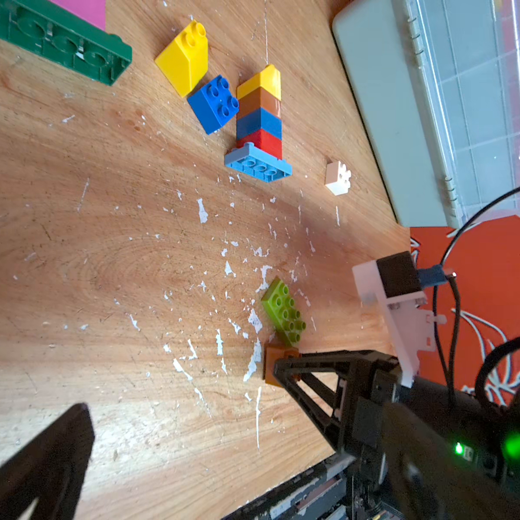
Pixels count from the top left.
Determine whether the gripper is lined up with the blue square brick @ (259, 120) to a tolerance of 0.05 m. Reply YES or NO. NO
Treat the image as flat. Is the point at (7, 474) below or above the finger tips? below
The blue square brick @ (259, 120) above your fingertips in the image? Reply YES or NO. YES
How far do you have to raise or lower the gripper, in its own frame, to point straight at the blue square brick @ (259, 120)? up 0.068 m
